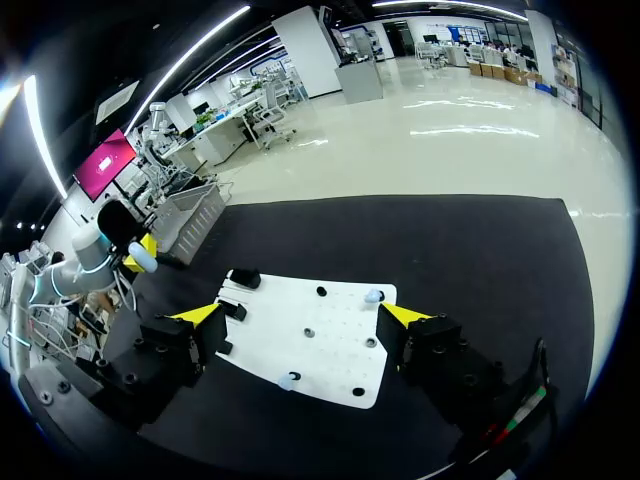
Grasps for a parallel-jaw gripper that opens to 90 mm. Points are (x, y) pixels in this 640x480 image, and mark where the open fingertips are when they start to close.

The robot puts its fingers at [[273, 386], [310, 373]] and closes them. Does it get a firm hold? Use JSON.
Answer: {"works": true}

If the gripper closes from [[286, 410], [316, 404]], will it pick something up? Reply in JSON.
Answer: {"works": false, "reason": "misses"}

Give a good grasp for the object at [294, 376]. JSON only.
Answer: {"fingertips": [[279, 374], [307, 390]]}

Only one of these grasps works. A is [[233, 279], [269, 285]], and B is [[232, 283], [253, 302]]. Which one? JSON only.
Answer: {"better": "A", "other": "slips"}

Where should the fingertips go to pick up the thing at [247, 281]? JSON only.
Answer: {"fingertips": [[242, 299], [257, 266]]}

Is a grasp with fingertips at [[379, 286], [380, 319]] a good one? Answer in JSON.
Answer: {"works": true}

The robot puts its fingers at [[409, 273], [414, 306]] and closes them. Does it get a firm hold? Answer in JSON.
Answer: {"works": false, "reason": "misses"}

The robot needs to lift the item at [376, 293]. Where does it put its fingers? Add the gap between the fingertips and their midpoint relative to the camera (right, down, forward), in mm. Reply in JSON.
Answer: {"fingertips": [[363, 293], [389, 312]], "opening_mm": 44, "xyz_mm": [84, 85, 241]}

